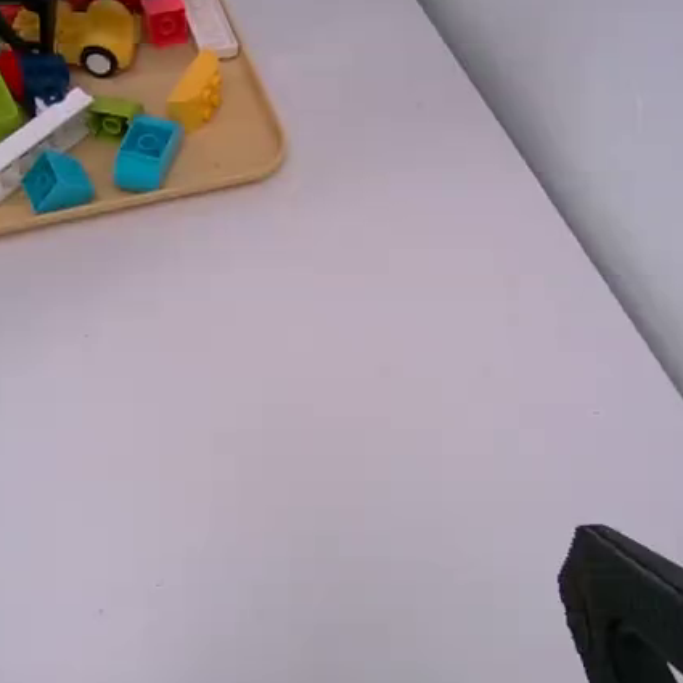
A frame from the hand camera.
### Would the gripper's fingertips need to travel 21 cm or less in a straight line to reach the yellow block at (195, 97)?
no

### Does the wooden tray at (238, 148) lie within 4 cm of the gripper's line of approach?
yes

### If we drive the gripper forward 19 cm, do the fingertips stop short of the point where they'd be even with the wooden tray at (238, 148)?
yes

